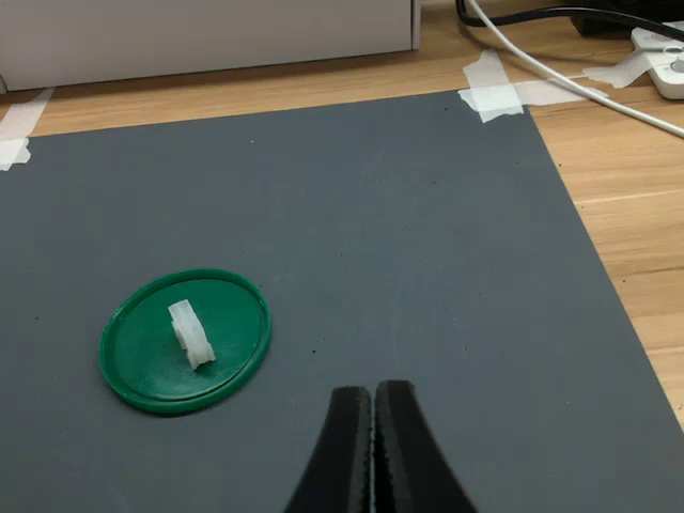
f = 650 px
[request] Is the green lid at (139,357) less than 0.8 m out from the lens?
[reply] yep
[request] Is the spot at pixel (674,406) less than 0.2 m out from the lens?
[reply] nope
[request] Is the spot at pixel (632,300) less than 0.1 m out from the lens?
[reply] nope
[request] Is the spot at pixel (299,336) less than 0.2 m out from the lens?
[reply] nope
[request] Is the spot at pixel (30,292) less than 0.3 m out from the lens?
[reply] nope
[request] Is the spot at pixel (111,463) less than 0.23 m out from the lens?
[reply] nope
